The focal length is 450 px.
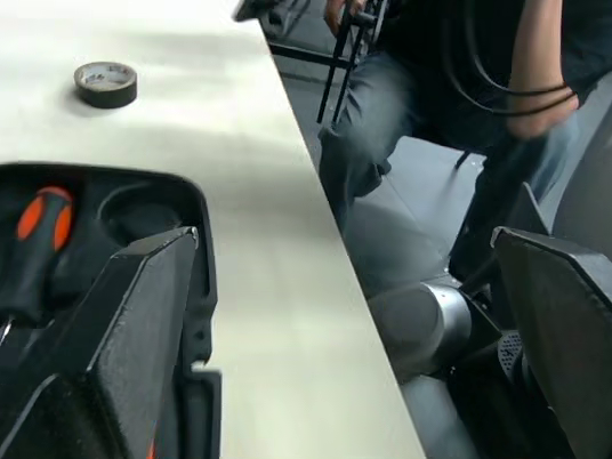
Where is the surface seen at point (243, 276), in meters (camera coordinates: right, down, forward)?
(-0.038, 0.029, 0.281)

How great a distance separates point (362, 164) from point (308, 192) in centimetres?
54.2

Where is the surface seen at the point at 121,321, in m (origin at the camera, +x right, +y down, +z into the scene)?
(-0.026, 0.013, 0.065)

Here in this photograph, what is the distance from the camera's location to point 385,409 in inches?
9.56

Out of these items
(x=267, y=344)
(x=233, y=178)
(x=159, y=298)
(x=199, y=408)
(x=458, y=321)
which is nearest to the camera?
(x=159, y=298)

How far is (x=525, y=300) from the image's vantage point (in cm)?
9.1

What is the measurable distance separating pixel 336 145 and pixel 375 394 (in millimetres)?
681

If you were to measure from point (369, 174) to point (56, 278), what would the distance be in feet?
2.34

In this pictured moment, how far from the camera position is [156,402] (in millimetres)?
78

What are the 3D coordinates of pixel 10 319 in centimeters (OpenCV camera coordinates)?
(-13.8, 4.2, 21.2)

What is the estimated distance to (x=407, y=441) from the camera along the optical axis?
0.23 metres

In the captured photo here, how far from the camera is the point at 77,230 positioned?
255 mm

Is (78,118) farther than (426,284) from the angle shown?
No

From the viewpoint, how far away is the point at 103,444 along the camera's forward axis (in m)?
0.06

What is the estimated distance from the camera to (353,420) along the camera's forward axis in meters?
0.23

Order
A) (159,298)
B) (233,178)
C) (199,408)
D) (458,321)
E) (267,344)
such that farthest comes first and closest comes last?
(458,321) → (233,178) → (267,344) → (199,408) → (159,298)

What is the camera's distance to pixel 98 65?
0.40 m

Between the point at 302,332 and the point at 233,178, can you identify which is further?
the point at 233,178

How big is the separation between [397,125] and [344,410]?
745mm

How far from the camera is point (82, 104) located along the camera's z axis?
377 mm

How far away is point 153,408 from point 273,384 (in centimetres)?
16.8

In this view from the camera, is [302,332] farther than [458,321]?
No

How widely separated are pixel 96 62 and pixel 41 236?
0.809ft
